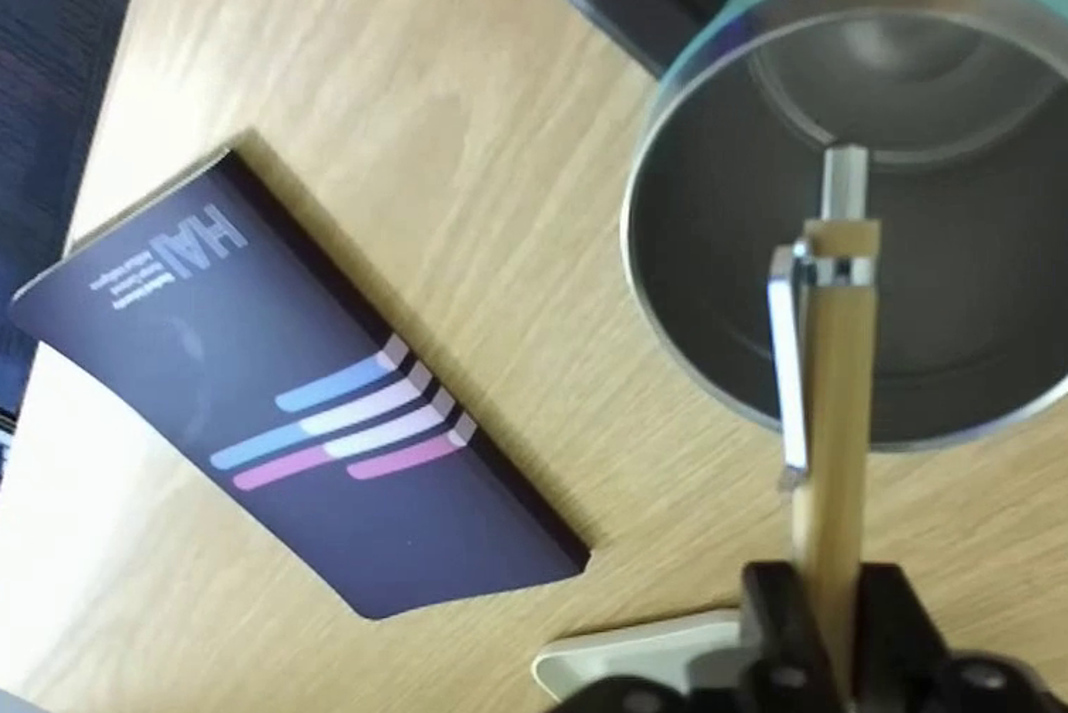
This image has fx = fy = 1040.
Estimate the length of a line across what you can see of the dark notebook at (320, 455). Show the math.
Real size ≈ 21.0 cm
Edges: (115, 226), (450, 600)
Apparent size = √((450 - 115)² + (600 - 226)²) = 502 px
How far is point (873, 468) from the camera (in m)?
0.378
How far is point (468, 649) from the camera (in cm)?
54.8
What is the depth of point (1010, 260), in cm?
22.3
